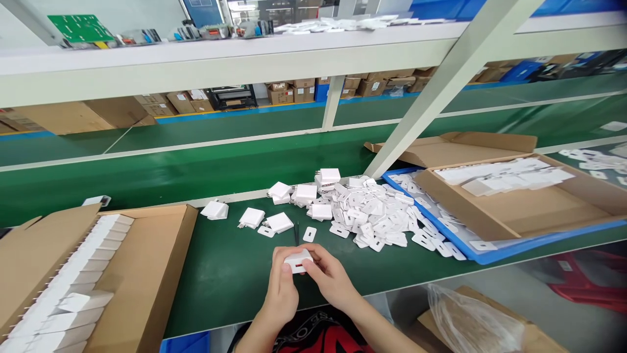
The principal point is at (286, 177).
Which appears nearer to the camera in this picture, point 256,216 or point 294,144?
point 256,216

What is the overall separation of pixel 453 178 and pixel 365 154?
1.076ft

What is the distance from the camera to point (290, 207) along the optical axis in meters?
0.494

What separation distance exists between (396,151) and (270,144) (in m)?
0.544

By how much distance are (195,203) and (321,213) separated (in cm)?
40.5

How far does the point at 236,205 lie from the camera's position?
0.515m

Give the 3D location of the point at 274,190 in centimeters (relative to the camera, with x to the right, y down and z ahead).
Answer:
(-3.5, 4.9, 44.9)

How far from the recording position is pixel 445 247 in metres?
0.388

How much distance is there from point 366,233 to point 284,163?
1.543ft

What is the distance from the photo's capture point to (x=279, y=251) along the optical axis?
291 mm

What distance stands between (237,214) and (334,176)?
1.094 ft

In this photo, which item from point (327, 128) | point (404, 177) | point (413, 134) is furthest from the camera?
point (327, 128)

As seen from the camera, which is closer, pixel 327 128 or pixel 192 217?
pixel 192 217

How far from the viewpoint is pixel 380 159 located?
0.462 m

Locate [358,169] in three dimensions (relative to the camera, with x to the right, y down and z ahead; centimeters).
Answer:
(32.1, -4.6, 69.1)

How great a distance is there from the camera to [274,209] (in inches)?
19.74

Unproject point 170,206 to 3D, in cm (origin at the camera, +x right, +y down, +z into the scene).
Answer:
(-33.7, 11.2, 45.3)

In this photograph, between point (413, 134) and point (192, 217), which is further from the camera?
point (192, 217)

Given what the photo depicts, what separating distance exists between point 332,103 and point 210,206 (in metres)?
0.721

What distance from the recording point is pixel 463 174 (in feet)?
1.505

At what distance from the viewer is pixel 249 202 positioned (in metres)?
0.522

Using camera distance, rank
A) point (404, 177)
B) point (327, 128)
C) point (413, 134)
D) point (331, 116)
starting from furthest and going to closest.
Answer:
1. point (327, 128)
2. point (331, 116)
3. point (404, 177)
4. point (413, 134)

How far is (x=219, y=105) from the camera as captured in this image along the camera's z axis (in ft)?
9.656
